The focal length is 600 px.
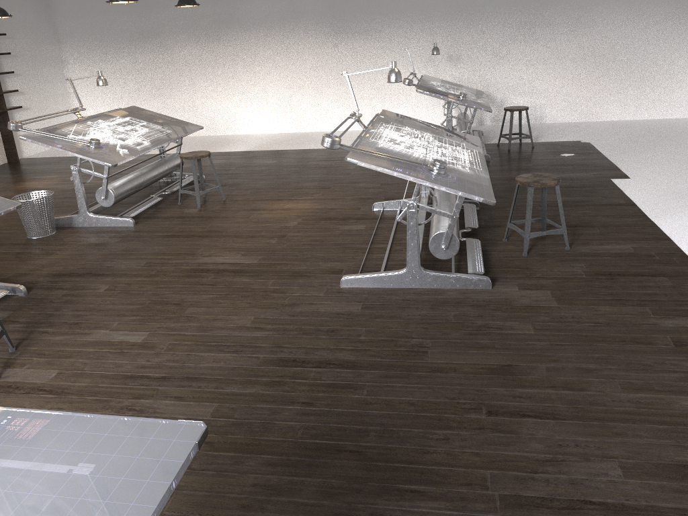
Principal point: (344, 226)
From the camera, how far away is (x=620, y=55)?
8.99 m

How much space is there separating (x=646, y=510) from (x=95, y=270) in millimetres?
3923

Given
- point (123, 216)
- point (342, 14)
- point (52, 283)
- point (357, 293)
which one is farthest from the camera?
point (342, 14)

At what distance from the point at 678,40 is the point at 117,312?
8767 mm

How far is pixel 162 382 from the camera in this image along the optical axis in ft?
9.83

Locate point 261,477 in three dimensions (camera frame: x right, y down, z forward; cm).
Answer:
(-32, 97, 231)

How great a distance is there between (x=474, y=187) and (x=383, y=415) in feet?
5.27

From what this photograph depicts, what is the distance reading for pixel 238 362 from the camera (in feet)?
10.3

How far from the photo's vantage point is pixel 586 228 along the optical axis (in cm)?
474

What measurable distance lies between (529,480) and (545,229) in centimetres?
272

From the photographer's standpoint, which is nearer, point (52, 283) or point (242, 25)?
point (52, 283)

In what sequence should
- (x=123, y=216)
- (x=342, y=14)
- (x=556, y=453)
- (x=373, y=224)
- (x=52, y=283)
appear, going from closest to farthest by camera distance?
(x=556, y=453) → (x=52, y=283) → (x=373, y=224) → (x=123, y=216) → (x=342, y=14)

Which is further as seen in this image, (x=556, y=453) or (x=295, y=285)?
(x=295, y=285)

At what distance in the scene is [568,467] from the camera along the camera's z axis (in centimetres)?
226

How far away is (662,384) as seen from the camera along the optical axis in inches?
107

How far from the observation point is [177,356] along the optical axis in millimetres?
3236

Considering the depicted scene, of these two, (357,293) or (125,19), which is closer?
(357,293)

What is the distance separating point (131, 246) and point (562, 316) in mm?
3472

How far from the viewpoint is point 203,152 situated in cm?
614

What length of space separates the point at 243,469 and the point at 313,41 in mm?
8343

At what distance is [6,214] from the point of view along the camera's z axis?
628 centimetres

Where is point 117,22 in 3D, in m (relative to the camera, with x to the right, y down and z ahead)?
(-3.85, -3.48, 10.14)

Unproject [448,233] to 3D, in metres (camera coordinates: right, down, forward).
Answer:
(0.66, 0.04, 3.77)
